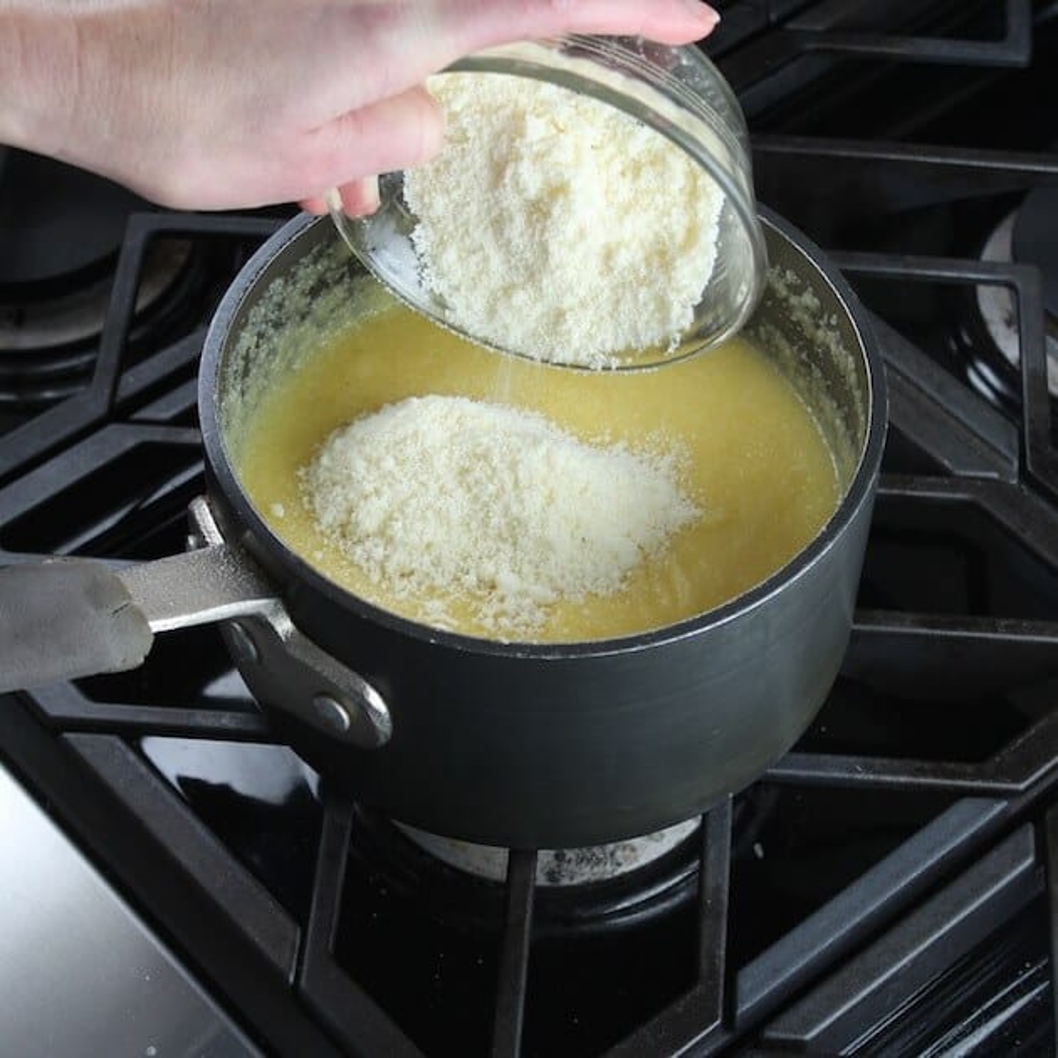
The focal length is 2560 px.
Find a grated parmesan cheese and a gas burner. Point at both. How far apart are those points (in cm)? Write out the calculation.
Grated parmesan cheese: pixel (489, 508), depth ≈ 66.2 cm
Gas burner: pixel (558, 882), depth ≈ 66.9 cm
Offset in the image plane ≈ 9.9 cm
Depth offset = 66.9 - 66.2 = 0.7 cm
Straight-line distance = sqrt(offset in the image plane^2 + depth offset^2) = sqrt(9.9^2 + 0.7^2) = 9.9 cm
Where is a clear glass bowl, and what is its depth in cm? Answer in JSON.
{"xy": [645, 99], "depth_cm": 57.5}
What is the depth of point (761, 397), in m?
0.736
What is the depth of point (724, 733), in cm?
61.1
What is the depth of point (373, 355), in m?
0.752
